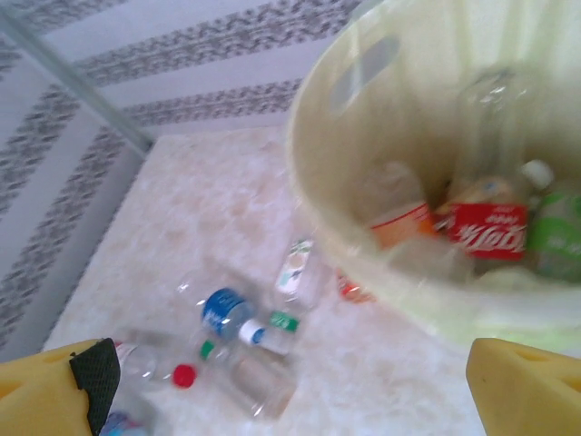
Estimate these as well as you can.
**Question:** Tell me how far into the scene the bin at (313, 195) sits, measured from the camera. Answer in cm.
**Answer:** 22.3

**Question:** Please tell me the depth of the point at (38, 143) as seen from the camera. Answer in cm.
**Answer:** 73.8

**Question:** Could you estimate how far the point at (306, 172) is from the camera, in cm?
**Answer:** 24.5

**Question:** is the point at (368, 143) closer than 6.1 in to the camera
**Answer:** no

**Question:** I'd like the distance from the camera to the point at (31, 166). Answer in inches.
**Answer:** 28.7

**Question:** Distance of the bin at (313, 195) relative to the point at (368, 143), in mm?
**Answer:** 148

